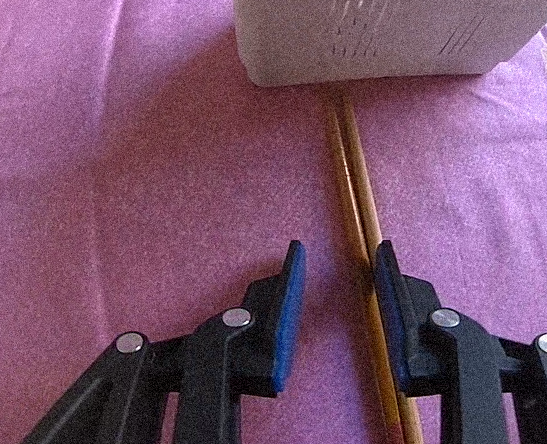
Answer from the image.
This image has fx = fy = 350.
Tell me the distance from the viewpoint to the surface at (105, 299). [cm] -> 13.1 cm
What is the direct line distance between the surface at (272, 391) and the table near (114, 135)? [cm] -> 12.4 cm
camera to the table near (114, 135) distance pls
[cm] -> 14.4 cm
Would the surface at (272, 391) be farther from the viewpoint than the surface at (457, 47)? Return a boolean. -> false
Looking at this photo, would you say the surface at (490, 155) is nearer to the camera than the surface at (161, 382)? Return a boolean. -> false
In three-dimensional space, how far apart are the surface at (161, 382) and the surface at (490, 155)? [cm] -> 16.2 cm
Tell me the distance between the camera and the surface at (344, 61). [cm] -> 12.8 cm
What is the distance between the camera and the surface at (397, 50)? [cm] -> 12.2 cm
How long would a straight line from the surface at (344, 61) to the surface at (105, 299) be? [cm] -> 13.8 cm
